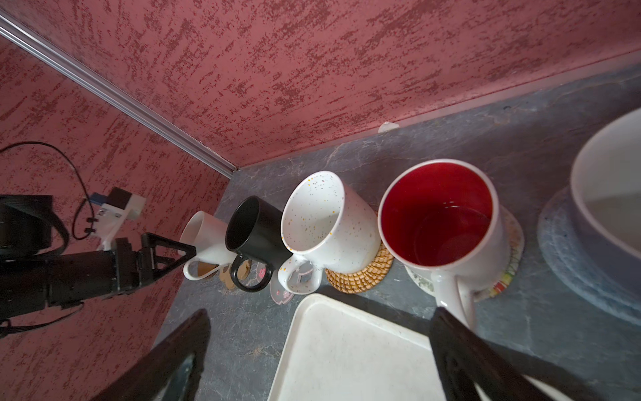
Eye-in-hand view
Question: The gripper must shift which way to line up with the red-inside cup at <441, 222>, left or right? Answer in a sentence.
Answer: I'd say right.

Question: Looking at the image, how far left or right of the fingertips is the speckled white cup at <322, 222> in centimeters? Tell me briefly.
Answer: For the speckled white cup at <322, 222>: 1.2 cm right.

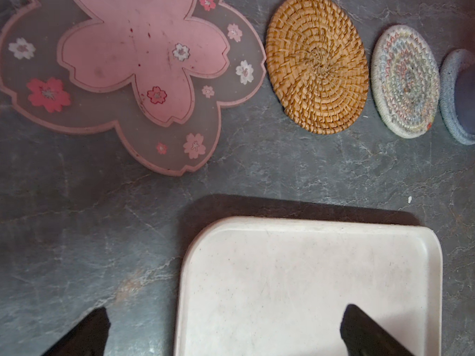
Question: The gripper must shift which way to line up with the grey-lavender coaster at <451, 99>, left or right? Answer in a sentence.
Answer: I'd say right.

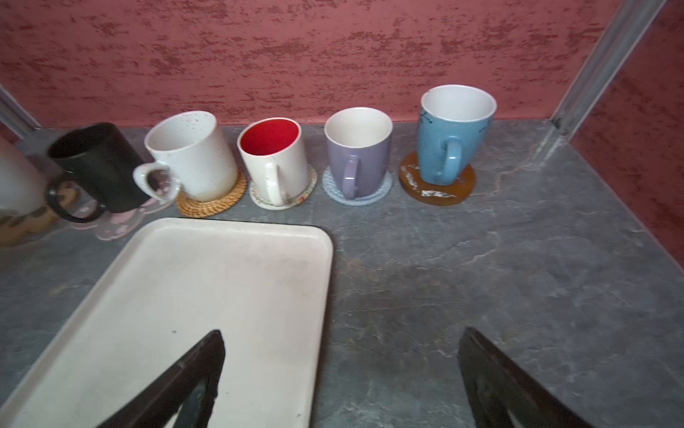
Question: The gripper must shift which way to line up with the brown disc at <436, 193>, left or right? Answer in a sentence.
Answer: I'd say right.

